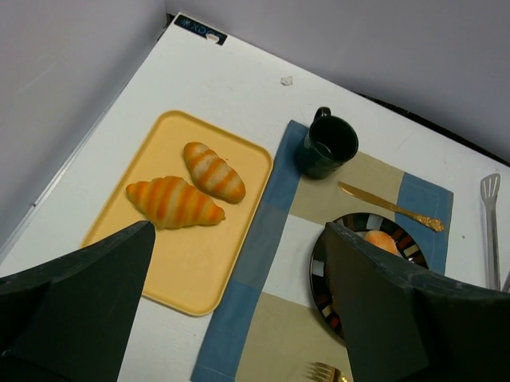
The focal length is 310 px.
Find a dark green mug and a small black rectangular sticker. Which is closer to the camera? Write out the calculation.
Dark green mug: pixel (328, 145), depth ≈ 57.9 cm
Small black rectangular sticker: pixel (186, 23), depth ≈ 65.3 cm
Depths: 57.9 < 65.3
Closer: dark green mug
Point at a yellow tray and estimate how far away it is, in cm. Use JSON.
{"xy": [194, 258], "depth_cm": 49.1}
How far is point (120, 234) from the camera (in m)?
0.123
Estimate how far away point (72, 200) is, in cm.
48.6
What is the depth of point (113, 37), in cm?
52.9
